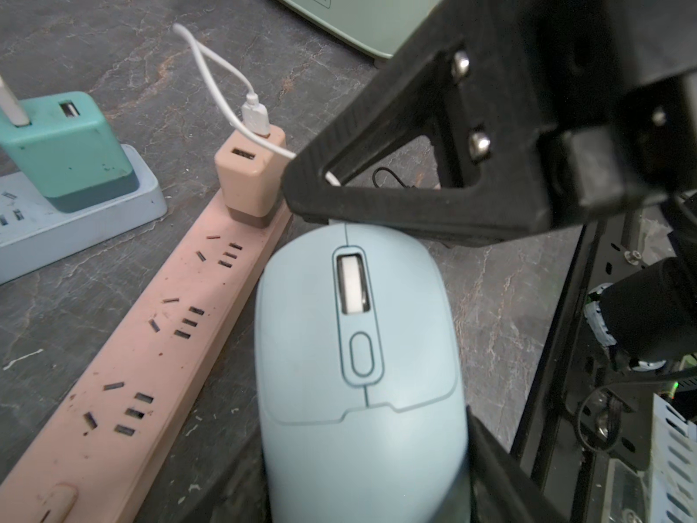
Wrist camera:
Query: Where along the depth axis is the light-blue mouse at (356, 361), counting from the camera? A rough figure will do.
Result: 69 mm
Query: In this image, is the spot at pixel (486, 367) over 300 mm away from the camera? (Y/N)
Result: N
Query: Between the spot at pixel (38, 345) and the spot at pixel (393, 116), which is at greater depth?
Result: The spot at pixel (38, 345)
